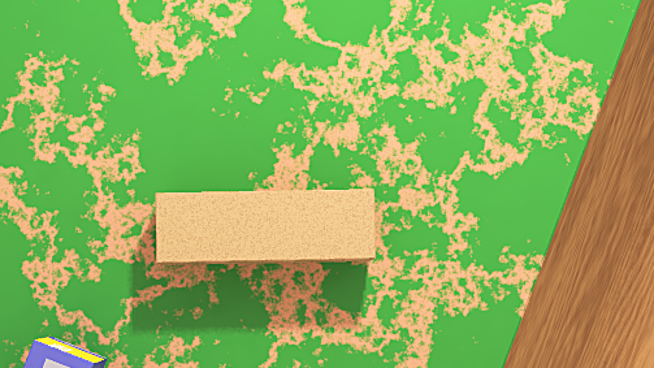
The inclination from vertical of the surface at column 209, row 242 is 90 deg.
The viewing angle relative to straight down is 6 deg.
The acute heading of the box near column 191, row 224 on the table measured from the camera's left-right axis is 1 deg.
